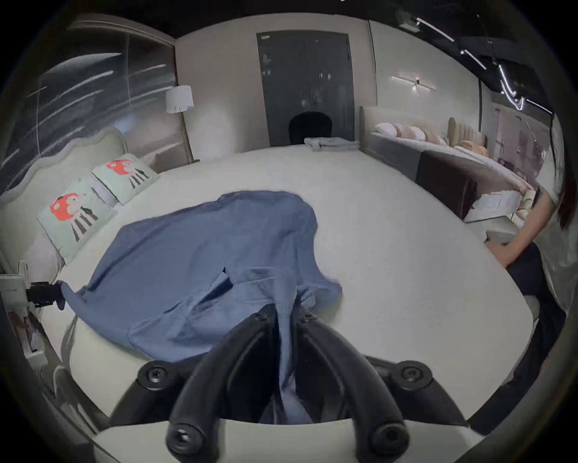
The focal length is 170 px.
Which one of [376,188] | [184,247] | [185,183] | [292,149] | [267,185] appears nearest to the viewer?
[184,247]

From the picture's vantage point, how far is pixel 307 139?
1.144 metres

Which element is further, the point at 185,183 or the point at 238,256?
the point at 185,183

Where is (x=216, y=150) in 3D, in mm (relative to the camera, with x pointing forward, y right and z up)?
(2483, -1214, 1367)

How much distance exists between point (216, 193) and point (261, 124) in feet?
7.838

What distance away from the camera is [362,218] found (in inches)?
13.98

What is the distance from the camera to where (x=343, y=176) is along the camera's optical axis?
0.571 meters

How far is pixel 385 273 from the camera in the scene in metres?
0.238

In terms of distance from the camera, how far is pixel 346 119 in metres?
2.368

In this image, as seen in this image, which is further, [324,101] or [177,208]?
[324,101]

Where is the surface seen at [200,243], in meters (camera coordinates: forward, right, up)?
(0.332, -0.188, -0.023)

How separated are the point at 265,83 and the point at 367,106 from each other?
163.6 centimetres

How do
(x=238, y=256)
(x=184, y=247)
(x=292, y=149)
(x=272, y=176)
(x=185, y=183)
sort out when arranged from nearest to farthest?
1. (x=238, y=256)
2. (x=184, y=247)
3. (x=272, y=176)
4. (x=185, y=183)
5. (x=292, y=149)

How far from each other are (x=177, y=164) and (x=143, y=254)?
2.431 metres

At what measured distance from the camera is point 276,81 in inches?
76.29

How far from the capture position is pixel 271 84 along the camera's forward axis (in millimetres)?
1967

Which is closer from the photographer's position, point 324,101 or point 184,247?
point 184,247

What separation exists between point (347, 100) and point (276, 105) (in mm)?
1171

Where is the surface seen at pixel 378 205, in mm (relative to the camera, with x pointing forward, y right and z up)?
(396, 227, 68)

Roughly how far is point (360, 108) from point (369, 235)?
2917 mm

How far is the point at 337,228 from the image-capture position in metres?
0.337

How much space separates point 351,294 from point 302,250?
0.360ft

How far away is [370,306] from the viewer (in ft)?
0.654
